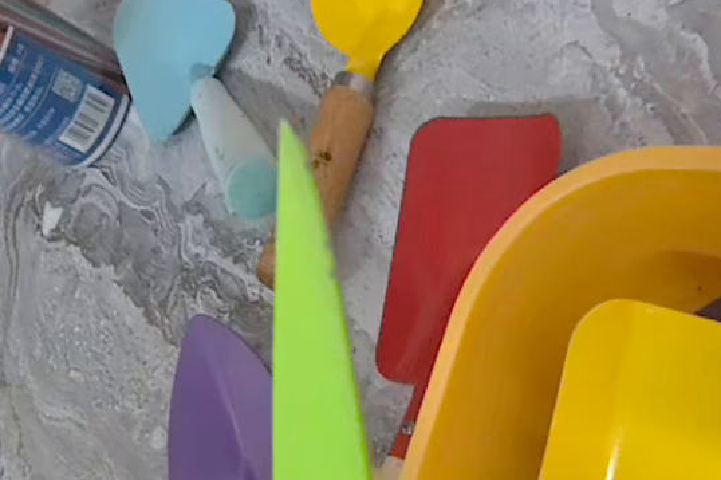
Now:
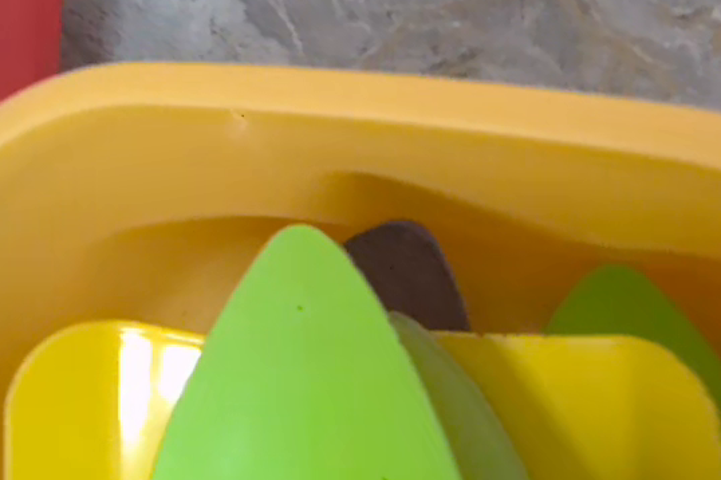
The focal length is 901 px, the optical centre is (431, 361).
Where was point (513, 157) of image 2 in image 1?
out of view
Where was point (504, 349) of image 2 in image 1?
out of view
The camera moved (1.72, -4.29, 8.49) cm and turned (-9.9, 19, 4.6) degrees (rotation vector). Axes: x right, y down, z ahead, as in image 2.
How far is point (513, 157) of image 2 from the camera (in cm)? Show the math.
In image 1: out of view, so can't triangulate
Depth by eye ~ 11.1 cm
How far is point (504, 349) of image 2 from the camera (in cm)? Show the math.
In image 1: out of view, so can't triangulate
Depth by eye ~ 12.6 cm
